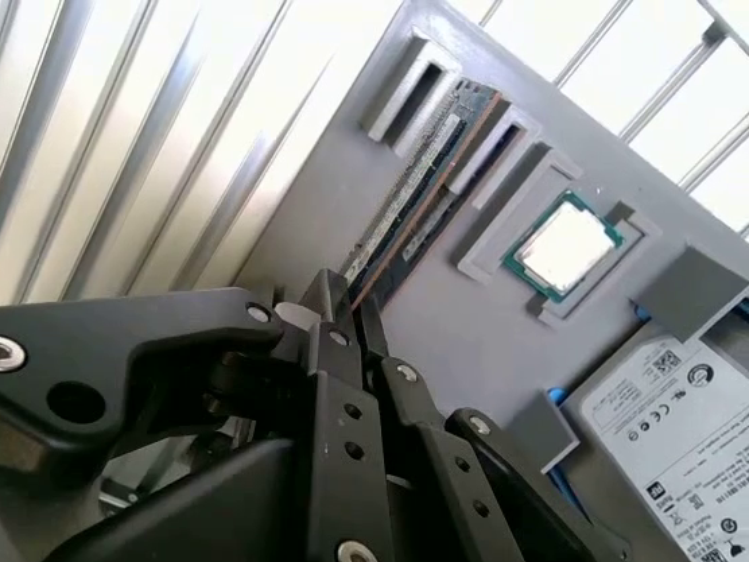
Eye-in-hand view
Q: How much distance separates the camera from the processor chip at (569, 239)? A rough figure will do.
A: I'd say 21 cm.
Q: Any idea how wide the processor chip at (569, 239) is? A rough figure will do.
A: Around 4 cm, I'd say.
